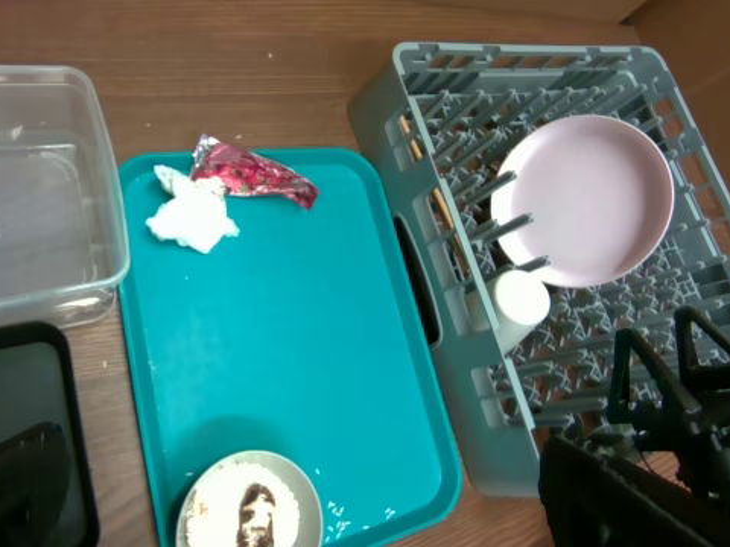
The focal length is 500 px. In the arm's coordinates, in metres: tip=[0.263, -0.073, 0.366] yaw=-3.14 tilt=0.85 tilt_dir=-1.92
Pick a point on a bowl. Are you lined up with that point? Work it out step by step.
Bowl: pixel (269, 461)
Spot straight below the gripper: (146, 443)
Gap right in the image ≈ 0.105 m
Gap up in the image ≈ -0.014 m
Image right, in the arm's axes = (cos(yaw), sin(yaw)) = (cos(-3.14), sin(-3.14)) = (-1.000, -0.002)
Image up, in the arm's axes = (-sin(yaw), cos(yaw)) = (0.002, -1.000)
Move = gap right × image right + gap up × image up = 0.105 × (-1.000, -0.002) + (-0.014) × (0.002, -1.000) = (-0.105, 0.014) m
Target = tip + move = (0.263, -0.073) + (-0.105, 0.014) = (0.158, -0.059) m
Length of the move = √((-0.105)² + 0.014²) = 0.106 m
Lined up (within 0.02 m)? 0.106 ≥ 0.02, so no
